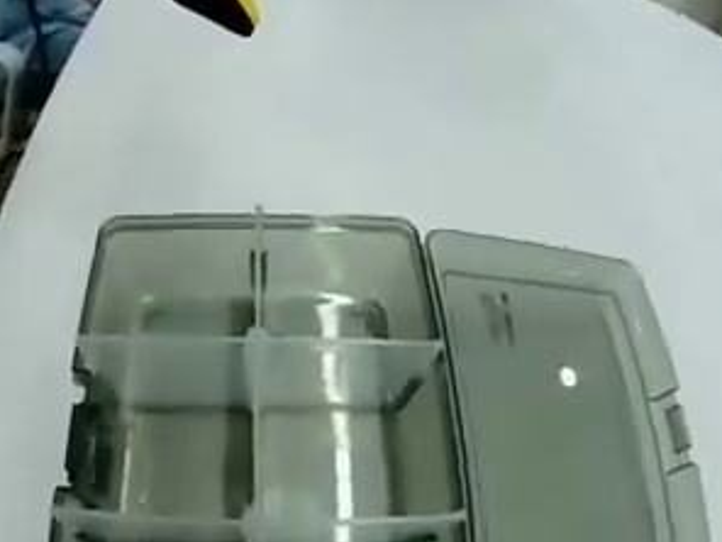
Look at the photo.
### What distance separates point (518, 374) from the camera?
185 millimeters

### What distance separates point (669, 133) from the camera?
392 millimeters

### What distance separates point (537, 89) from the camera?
371 millimeters

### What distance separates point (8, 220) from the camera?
218 millimeters

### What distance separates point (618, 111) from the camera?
385 millimeters

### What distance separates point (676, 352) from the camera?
243 millimeters

